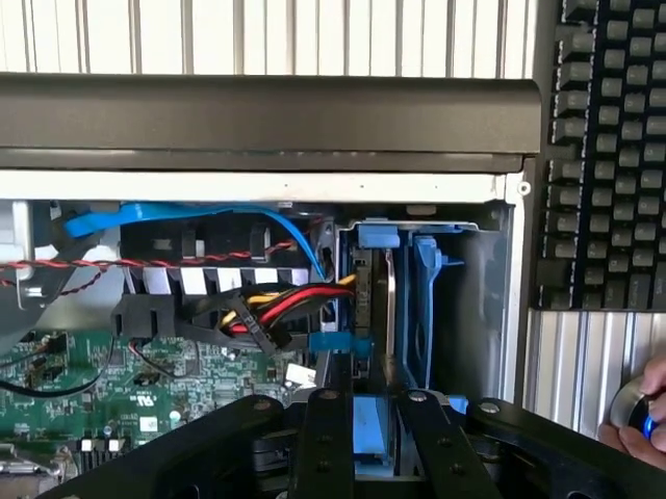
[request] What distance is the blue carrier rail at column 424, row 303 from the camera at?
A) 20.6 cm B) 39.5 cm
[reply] A) 20.6 cm
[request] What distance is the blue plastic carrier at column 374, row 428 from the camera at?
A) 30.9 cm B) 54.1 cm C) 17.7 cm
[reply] C) 17.7 cm
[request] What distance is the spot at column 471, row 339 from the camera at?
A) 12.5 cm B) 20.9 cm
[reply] B) 20.9 cm
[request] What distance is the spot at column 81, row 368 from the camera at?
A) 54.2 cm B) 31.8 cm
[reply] B) 31.8 cm
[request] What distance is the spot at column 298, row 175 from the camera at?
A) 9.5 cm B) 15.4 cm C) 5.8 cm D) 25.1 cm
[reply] B) 15.4 cm
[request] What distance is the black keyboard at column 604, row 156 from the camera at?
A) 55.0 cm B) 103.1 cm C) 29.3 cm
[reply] C) 29.3 cm
